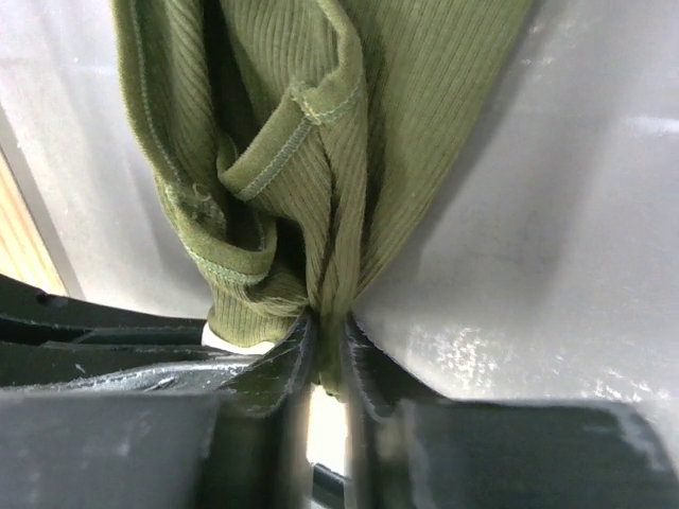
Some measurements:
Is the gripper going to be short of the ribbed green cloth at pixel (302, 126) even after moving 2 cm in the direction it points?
no
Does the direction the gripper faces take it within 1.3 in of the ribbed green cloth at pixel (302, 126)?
no
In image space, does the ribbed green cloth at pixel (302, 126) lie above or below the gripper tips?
above
